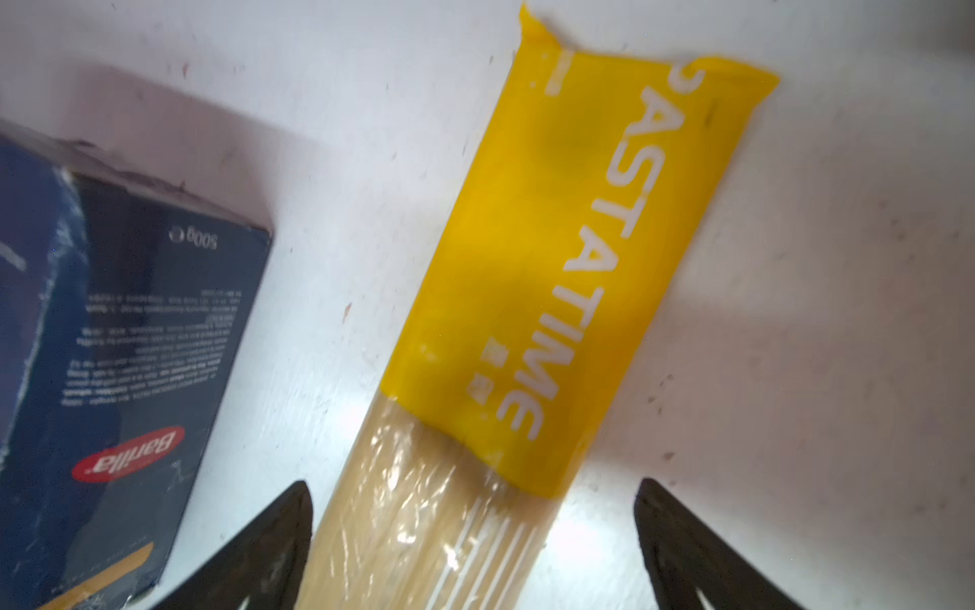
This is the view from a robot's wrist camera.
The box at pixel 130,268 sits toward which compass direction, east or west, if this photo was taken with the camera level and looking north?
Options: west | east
west

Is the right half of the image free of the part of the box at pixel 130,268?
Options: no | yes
yes

